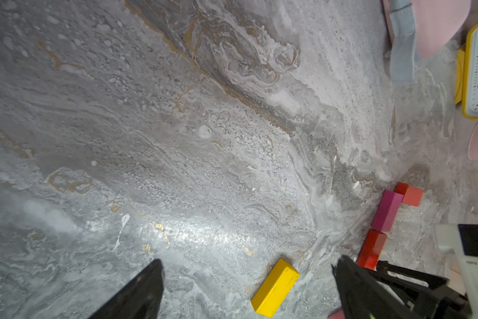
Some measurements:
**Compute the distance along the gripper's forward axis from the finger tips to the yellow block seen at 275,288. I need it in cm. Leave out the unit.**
5.9

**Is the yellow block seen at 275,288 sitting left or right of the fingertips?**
right

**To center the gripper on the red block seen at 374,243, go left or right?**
right

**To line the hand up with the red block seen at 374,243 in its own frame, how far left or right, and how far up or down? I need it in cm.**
right by 19.3; down by 14.1

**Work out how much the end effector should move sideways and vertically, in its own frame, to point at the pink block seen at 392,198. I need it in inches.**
right by 8.4; down by 3.1

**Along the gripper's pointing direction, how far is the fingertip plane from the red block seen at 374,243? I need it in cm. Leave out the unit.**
13.3

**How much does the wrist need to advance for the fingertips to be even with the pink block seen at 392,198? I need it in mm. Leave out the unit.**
156

